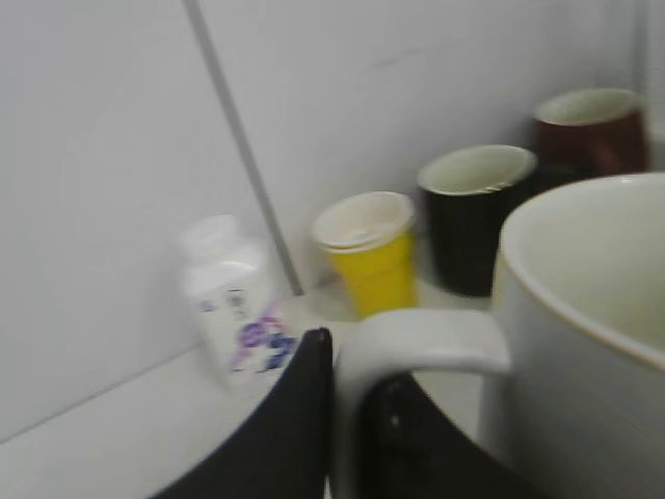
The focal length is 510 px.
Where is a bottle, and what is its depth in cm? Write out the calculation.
Location: (230, 285)
Edge pixels: (209, 217), (262, 386)
Size in the image = √((262 − 209)² + (386 − 217)²) = 177 px
Real size ≈ 12.4 cm
Depth = focal length × real size ÷ size in the image = 510 × 12.4 ÷ 177 = 35.7 cm
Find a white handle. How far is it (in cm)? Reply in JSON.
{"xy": [398, 342], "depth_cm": 8.6}
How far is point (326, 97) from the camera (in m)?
0.414
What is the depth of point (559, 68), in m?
0.488
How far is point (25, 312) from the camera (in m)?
0.380
